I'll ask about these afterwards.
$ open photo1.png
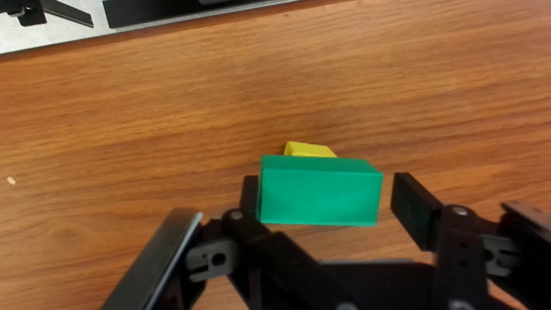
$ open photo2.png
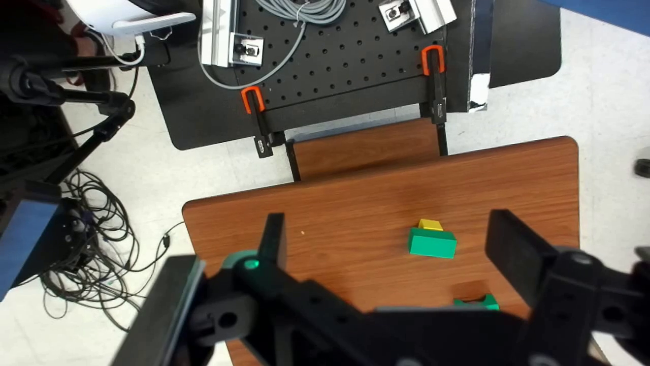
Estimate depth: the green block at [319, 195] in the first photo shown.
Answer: 152 mm.
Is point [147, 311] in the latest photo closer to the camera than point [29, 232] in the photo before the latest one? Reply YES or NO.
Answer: YES.
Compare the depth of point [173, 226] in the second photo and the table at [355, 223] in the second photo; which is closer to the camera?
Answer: The table at [355, 223] in the second photo.
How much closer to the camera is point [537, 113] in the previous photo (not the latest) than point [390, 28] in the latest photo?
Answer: 314 mm.
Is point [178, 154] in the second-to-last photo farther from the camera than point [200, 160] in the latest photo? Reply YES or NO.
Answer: NO.
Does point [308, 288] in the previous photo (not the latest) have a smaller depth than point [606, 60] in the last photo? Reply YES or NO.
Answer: YES.
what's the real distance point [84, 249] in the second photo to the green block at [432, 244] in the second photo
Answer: 1644 mm.
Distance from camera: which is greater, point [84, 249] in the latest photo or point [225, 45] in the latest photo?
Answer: Point [84, 249] in the latest photo.
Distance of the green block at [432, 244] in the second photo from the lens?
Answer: 520 mm.
